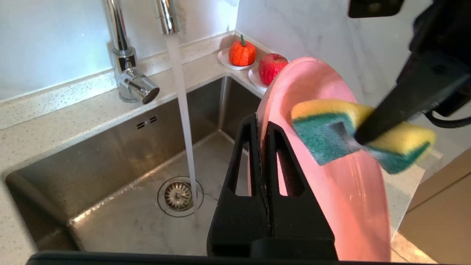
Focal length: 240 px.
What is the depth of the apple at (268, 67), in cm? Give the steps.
Real size: about 7.4 cm
Endpoints: (260, 77), (279, 55)
Apparent size = sqrt((279 - 260)^2 + (77 - 55)^2) = 29 px
Depth = focal length * real size / apparent size = 240 * 7.4 / 29 = 61.2 cm
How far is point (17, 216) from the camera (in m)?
0.341
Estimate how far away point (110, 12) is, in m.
0.385
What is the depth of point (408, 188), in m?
0.463
